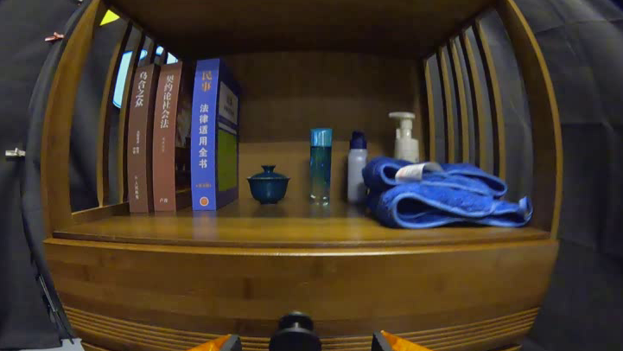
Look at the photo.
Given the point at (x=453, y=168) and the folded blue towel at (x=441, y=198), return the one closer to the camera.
The folded blue towel at (x=441, y=198)
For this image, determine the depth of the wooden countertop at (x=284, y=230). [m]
0.264 meters
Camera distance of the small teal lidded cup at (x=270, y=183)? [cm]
44.9 centimeters
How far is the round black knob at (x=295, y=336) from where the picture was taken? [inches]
6.5 inches
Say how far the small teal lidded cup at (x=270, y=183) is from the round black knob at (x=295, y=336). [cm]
31.0 centimeters
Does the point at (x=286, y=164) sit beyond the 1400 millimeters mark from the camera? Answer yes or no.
No
